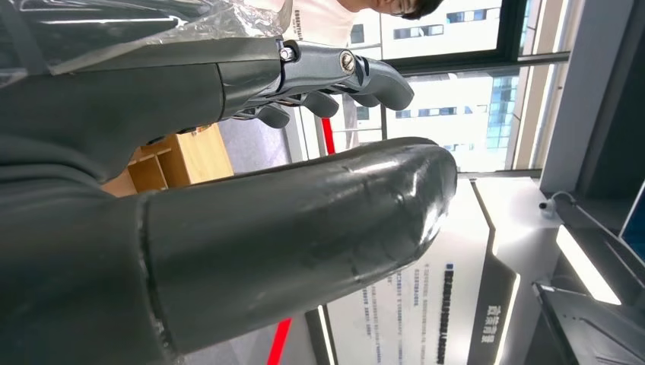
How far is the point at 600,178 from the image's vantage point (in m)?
1.81

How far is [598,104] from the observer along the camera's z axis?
1.70 metres

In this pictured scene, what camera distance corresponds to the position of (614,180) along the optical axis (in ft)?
5.95

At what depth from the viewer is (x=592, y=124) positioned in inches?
68.74

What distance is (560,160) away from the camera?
1.85 meters

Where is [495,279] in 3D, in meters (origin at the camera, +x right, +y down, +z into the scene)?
(1.016, 0.585, 1.921)

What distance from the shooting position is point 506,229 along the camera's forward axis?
177.5 cm

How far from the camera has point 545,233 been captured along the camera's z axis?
1763 millimetres

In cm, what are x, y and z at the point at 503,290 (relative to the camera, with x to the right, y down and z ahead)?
(108.0, 66.2, 194.7)

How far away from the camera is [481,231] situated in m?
1.81

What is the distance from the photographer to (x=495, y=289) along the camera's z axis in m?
1.95
